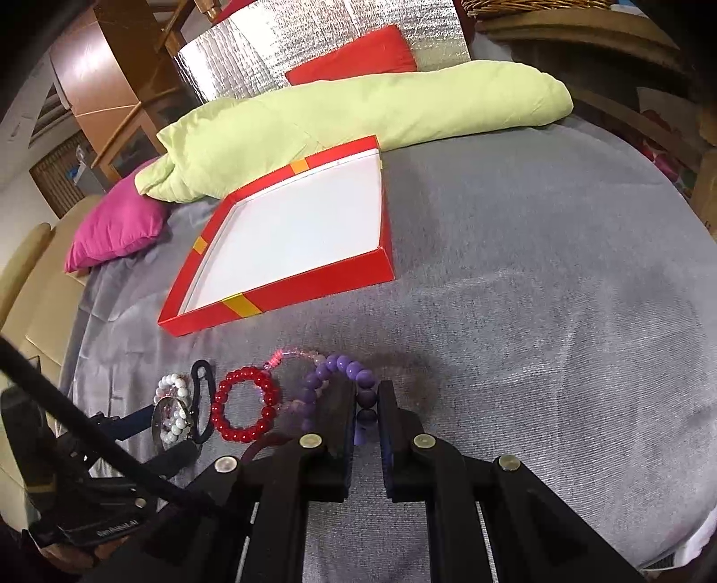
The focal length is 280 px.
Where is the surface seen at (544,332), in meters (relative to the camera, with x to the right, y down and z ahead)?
(0.106, 0.009, 0.136)

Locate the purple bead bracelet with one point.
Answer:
(344, 366)

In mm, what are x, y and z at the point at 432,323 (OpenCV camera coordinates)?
(42, 4, 166)

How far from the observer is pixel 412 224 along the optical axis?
227 millimetres

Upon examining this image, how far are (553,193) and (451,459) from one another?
0.26m

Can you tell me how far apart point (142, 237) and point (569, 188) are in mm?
781

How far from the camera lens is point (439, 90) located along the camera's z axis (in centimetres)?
28.1

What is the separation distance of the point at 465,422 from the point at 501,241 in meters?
0.14

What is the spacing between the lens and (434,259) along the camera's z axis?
0.20 metres

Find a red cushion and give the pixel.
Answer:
(359,54)

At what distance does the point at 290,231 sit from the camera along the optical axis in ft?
0.93

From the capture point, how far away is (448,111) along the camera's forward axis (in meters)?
0.29

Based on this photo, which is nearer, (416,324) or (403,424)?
(403,424)

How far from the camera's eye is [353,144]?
0.34 meters

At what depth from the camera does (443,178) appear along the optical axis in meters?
0.26

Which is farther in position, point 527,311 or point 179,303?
point 179,303

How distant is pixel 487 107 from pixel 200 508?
0.46 m

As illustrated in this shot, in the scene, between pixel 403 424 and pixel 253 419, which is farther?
pixel 253 419

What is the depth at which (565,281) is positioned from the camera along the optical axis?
14.8cm
